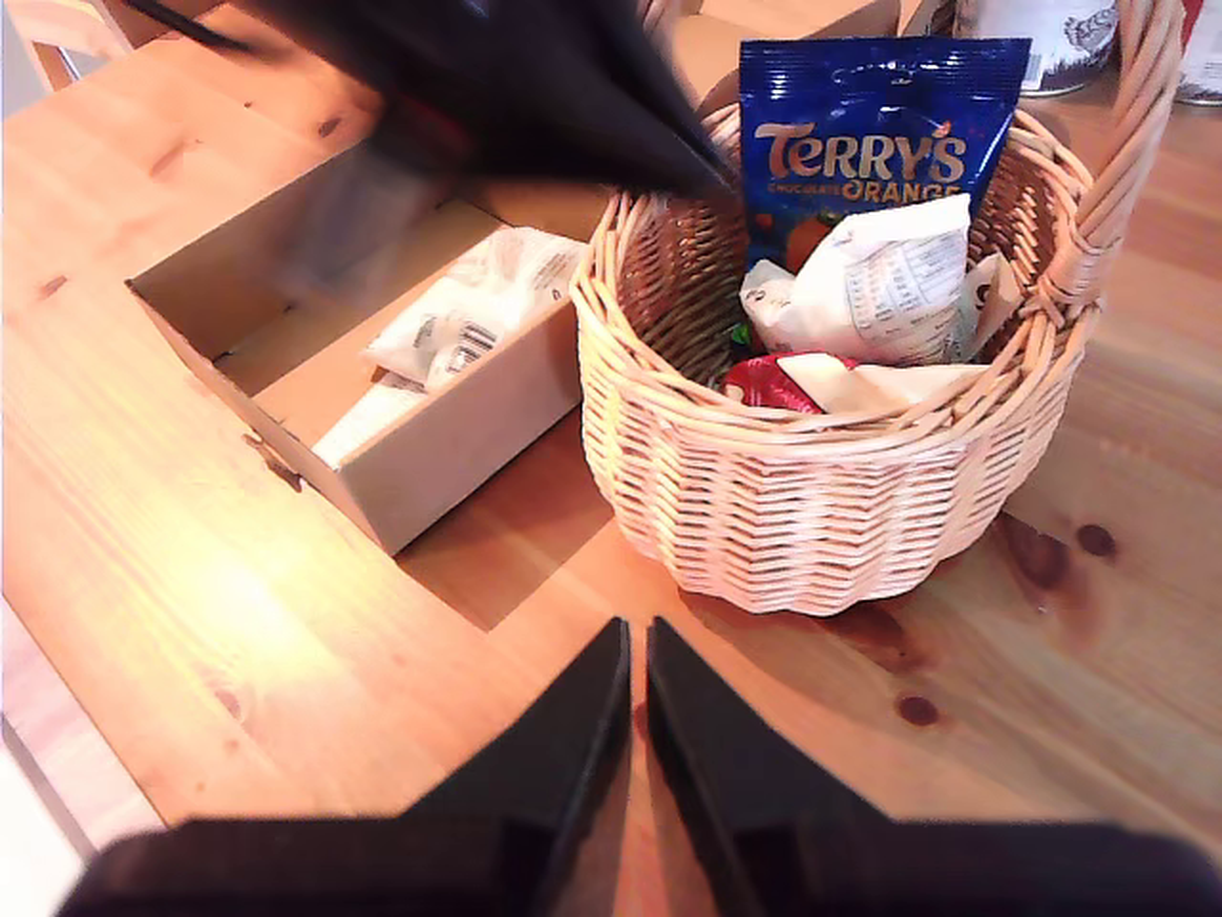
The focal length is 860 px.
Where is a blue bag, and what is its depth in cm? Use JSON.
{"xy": [860, 125], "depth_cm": 34.3}
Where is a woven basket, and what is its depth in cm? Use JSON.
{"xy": [770, 507], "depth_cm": 27.8}
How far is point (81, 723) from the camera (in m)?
0.371
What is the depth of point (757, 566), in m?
0.308
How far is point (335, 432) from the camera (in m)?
0.442
